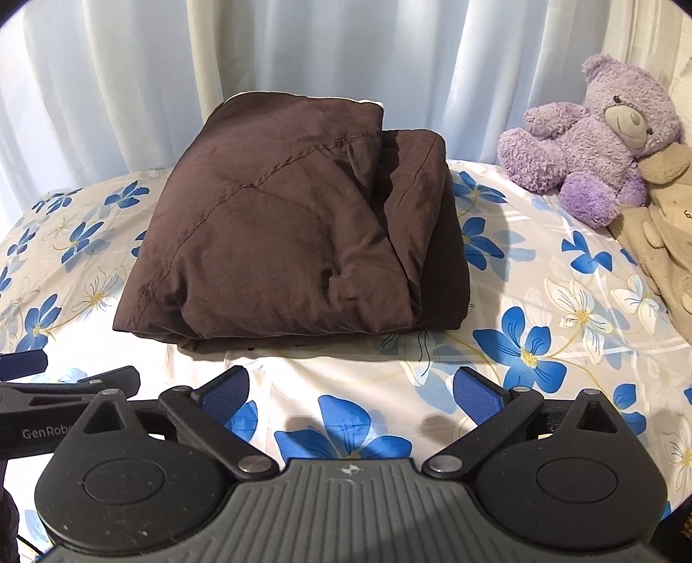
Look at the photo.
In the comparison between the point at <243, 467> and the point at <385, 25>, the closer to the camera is the point at <243, 467>.
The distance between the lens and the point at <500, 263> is 14 inches.
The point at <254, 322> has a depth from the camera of 9 inches.
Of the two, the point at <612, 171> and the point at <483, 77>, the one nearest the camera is the point at <612, 171>.
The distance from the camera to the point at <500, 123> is 22 inches.
